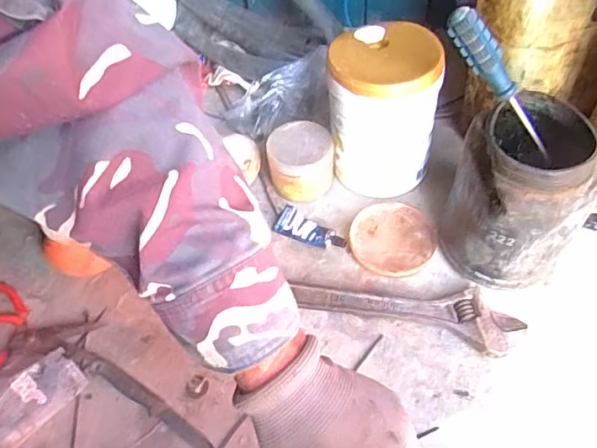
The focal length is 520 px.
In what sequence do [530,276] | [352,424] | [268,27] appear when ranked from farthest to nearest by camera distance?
[268,27]
[530,276]
[352,424]

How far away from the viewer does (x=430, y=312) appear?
544 millimetres

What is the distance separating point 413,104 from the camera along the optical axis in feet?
1.81

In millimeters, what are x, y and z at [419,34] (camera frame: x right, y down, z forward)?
(134, -210, 563)

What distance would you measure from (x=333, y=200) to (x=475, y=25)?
28.3 centimetres

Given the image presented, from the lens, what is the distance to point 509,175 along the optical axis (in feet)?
1.48

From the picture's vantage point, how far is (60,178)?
0.31m

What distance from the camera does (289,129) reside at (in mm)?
646

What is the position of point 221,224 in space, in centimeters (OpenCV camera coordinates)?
(-4.5, 0.0, 30.7)

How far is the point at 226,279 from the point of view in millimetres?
299

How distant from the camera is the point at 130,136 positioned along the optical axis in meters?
0.29

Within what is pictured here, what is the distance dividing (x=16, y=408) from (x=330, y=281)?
0.34 m

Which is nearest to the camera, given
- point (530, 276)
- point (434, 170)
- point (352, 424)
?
point (352, 424)

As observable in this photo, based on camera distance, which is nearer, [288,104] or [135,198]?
[135,198]

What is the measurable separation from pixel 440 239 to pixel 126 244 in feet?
1.30

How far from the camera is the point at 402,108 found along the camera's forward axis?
1.812ft

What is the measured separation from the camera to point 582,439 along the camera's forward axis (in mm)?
462

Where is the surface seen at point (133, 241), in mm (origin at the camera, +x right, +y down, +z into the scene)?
(-97, 10, 309)

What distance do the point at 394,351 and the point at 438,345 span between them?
0.151 ft

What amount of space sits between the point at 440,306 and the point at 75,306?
0.41 metres

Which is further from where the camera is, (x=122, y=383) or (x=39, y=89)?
(x=122, y=383)

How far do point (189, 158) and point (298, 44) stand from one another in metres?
0.58

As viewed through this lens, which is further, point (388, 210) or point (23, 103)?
point (388, 210)
